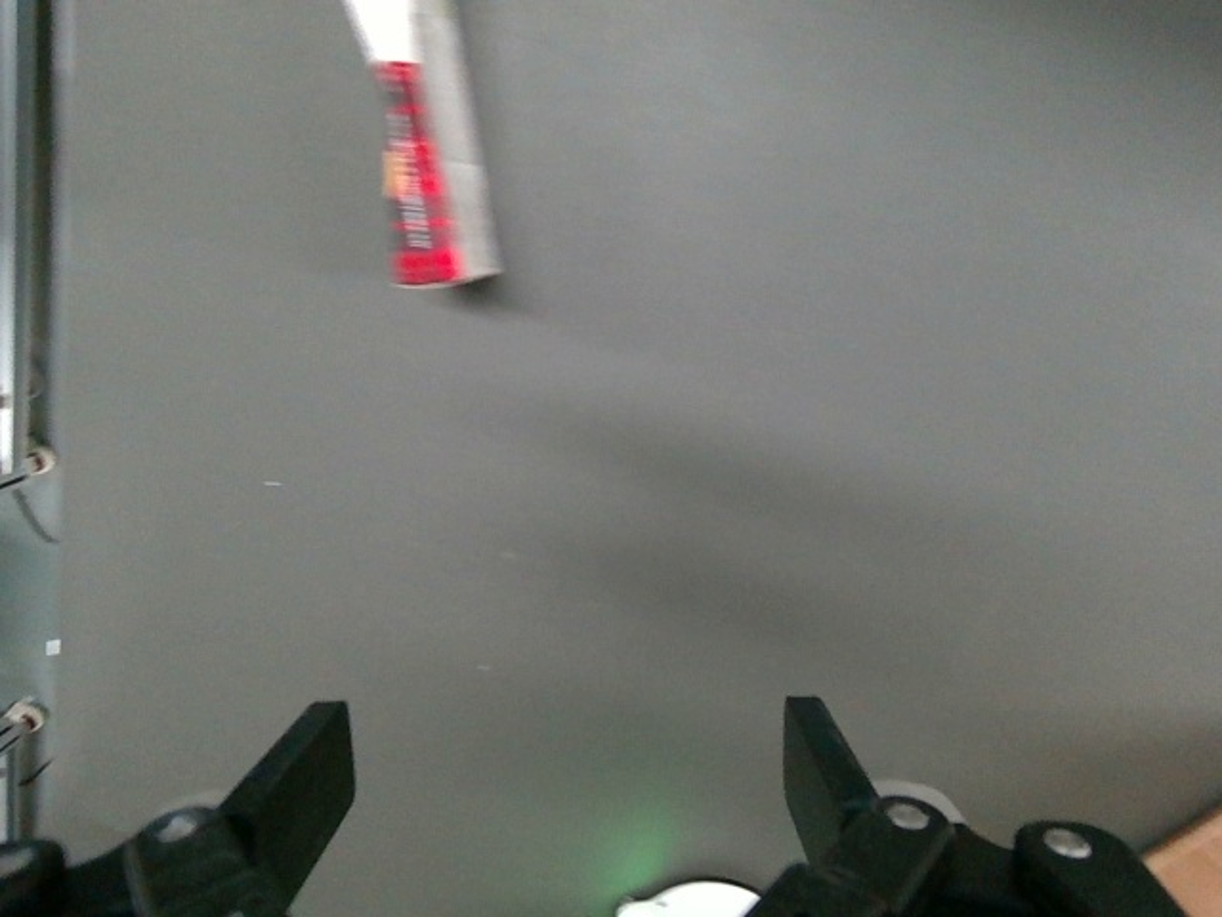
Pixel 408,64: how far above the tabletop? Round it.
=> Its height is 0.11m.
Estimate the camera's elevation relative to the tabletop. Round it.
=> The camera is at 0.55m.
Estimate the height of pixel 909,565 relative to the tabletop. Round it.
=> It's 0.00m up.
